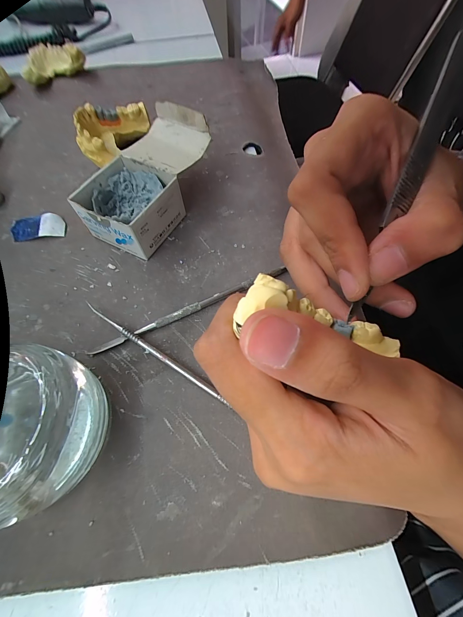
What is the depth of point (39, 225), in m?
0.201
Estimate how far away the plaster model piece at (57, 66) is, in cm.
31.1
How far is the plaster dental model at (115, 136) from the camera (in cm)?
23.2
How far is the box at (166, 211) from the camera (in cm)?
19.6
